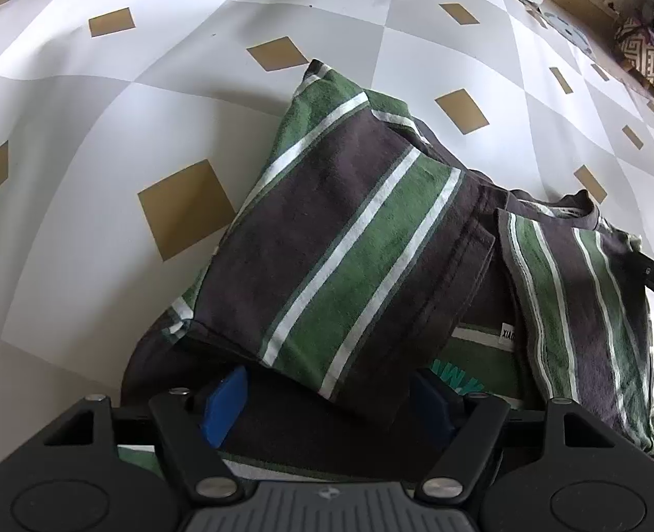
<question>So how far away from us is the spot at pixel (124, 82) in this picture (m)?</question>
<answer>Approximately 0.222 m.</answer>
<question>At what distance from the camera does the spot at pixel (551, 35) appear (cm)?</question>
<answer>47.9 cm from the camera.</answer>
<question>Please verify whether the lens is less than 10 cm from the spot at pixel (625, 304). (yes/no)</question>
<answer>no</answer>
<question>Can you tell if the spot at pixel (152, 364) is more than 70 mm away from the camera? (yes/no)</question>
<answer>yes</answer>
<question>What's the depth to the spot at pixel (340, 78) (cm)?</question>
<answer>21.7 cm, roughly.</answer>
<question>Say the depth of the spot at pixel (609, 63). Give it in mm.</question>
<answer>Looks like 1104 mm.</answer>
